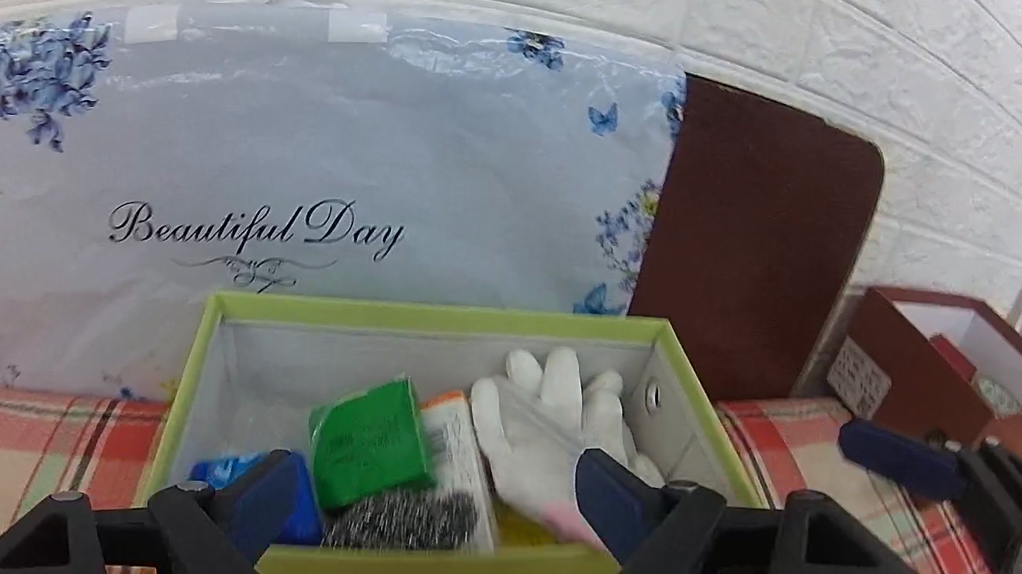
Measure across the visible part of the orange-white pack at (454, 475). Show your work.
Real size ≈ 2.6 cm
Edge pixels: (434, 480), (484, 469)
Size in the image = √((484 - 434)² + (480 - 469)²) = 51 px
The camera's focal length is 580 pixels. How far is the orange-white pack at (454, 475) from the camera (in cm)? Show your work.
Distance from the camera = focal length × real size / size in the image = 580 × 2.6 / 51 = 29.6 cm
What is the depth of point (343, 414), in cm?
30.3
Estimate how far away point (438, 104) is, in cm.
28.1
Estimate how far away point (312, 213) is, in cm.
30.6
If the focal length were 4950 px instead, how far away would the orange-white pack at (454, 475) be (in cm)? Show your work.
Distance from the camera = focal length × real size / size in the image = 4950 × 2.6 / 51 = 252.4 cm
